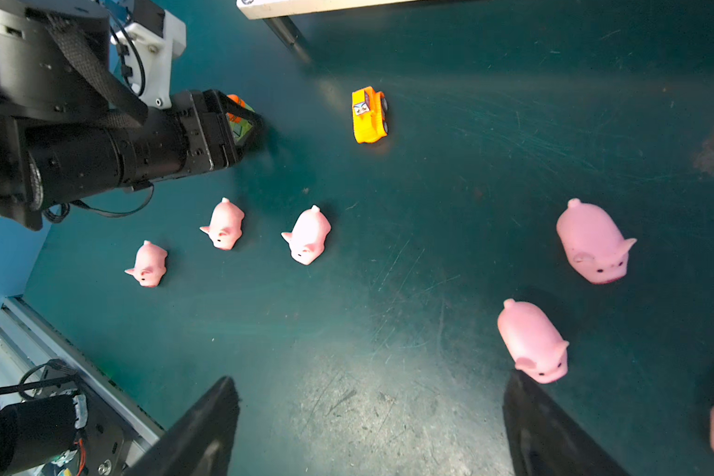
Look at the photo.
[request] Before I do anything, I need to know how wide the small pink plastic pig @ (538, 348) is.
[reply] About 3.0 cm.
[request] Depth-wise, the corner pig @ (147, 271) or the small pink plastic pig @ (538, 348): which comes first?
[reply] The small pink plastic pig.
